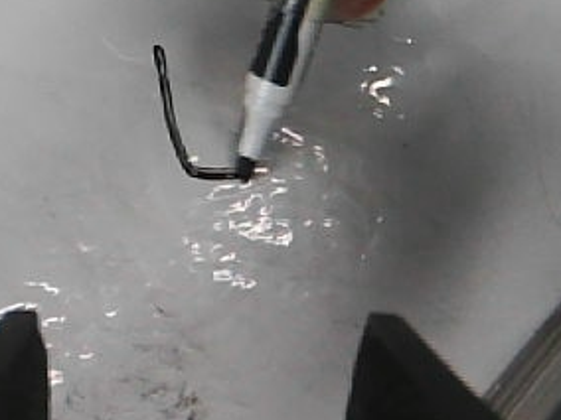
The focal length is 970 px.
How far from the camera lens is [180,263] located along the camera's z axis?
10.17 inches

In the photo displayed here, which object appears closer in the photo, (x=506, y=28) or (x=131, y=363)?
(x=131, y=363)

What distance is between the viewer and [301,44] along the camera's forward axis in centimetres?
26.2

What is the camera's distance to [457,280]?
308mm

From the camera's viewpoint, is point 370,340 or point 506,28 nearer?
point 370,340

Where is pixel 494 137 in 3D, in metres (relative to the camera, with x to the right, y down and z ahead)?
(0.072, -0.025, 0.337)

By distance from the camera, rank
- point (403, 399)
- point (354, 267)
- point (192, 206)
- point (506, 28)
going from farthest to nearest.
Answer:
point (506, 28) → point (354, 267) → point (192, 206) → point (403, 399)

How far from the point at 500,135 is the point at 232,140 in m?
0.107

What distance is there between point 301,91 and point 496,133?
79mm

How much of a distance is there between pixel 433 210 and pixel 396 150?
22 millimetres

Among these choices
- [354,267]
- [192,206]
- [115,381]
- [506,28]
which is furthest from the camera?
[506,28]

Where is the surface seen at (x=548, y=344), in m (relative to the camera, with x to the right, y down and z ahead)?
(0.082, 0.041, 0.317)

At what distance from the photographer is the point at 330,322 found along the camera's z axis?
0.279 metres

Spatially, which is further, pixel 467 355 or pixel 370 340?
pixel 467 355

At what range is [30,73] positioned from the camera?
0.818 ft

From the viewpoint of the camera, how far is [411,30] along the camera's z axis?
332mm

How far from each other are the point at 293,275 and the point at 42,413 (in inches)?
6.88

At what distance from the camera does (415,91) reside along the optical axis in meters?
0.324

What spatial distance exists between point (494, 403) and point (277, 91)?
11.3 centimetres

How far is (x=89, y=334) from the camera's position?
0.239 metres

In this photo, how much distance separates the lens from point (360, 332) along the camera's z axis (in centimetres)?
10.9

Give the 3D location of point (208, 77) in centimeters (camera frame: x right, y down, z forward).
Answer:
(-2.1, -3.8, 28.0)
